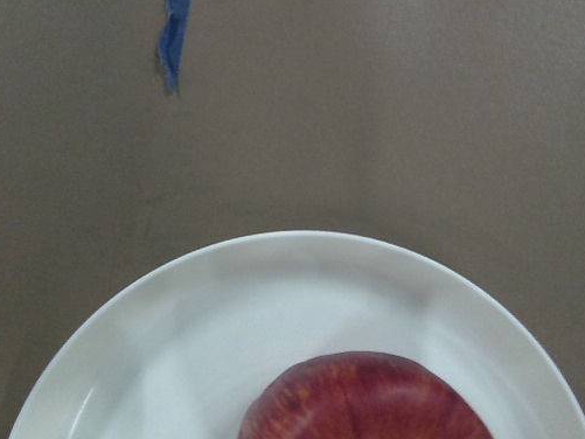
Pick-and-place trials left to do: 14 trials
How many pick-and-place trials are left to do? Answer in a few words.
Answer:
14 trials
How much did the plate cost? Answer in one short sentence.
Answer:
The photo can't show what the plate cost, so I can't tell.
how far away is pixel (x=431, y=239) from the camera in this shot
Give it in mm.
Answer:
Somewhere near 190 millimetres.
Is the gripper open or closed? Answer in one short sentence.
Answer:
I can't tell, because no part of the gripper is visible in the photo.
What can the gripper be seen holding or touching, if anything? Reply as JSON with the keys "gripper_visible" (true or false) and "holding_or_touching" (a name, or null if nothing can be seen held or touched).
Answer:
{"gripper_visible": false, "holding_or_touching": null}
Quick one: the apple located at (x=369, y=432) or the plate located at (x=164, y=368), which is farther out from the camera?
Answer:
The plate is more distant.
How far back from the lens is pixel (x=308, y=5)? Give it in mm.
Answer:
It's 200 millimetres away.
